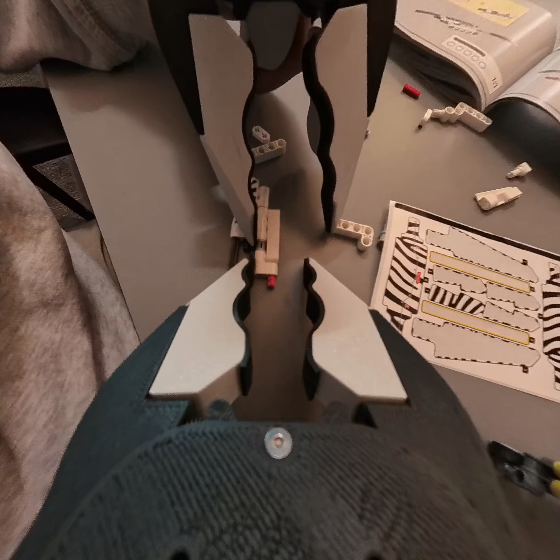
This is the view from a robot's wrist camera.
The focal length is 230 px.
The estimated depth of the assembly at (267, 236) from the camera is 15.6 centimeters.
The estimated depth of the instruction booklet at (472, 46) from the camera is 20.1 centimeters.
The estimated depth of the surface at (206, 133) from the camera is 11.2 centimeters.
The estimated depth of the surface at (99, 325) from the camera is 16.8 centimeters.
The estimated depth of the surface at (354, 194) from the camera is 17.8 centimeters.
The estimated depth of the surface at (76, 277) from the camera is 15.9 centimeters.
